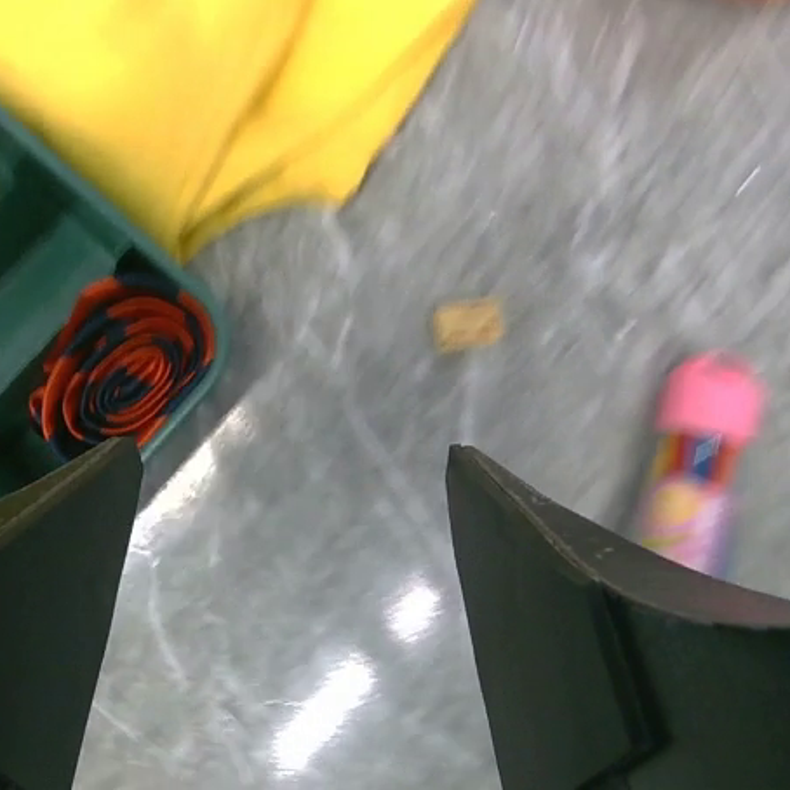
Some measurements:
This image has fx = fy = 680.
<question>how far in front of the tool tip is the yellow cloth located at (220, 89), along the approach
Round it. Tell me briefly.</question>
<answer>Approximately 0.23 metres.</answer>
<question>Is the yellow cloth positioned to the left or right of the gripper in this frame? Tell me briefly.</question>
<answer>Left, no doubt.</answer>
